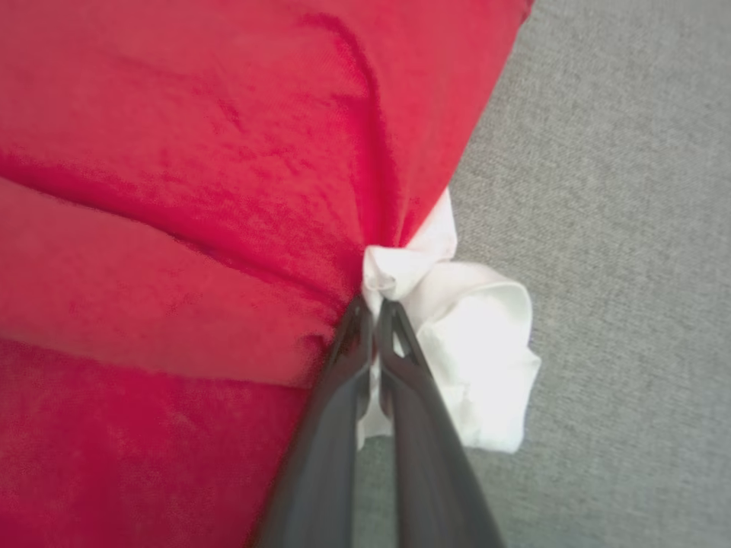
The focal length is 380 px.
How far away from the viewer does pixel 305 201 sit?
103mm

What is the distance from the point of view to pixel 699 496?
0.379 feet

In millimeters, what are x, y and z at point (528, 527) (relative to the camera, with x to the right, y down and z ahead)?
(45, 70, 103)

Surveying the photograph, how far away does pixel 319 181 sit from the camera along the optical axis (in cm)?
10.6

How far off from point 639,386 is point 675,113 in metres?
0.107

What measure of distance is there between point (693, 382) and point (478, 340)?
85 mm

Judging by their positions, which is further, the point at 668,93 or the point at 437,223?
the point at 668,93

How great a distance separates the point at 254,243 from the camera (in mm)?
100

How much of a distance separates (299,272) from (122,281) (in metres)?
0.044

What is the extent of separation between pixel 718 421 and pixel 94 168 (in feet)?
0.670

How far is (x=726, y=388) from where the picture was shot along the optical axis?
123 mm

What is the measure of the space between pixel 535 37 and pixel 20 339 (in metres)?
0.185

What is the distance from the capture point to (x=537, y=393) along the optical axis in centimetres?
10.9

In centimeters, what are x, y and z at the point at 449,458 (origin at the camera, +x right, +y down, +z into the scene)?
(1.3, 2.8, 5.7)

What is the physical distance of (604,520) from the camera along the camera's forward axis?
0.353 ft

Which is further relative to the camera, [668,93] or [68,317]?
[668,93]

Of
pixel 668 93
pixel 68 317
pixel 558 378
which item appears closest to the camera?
pixel 68 317

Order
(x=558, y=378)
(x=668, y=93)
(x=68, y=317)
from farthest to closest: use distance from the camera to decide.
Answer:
1. (x=668, y=93)
2. (x=558, y=378)
3. (x=68, y=317)

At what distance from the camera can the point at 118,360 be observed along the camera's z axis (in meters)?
0.090

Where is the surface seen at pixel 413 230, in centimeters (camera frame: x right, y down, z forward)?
(1.3, -1.2, 10.6)

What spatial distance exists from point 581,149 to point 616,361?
0.072 meters

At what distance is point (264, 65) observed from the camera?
0.108m

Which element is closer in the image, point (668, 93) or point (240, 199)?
point (240, 199)
